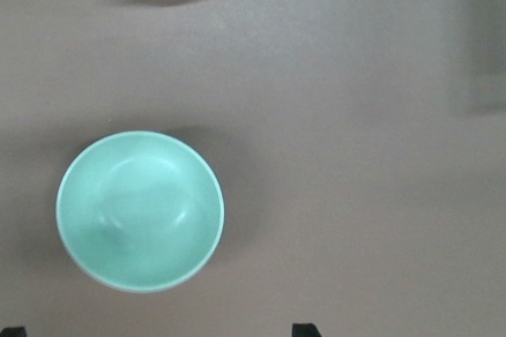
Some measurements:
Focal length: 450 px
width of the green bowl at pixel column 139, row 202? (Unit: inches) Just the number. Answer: 5.4
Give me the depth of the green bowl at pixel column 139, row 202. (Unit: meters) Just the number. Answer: 0.395
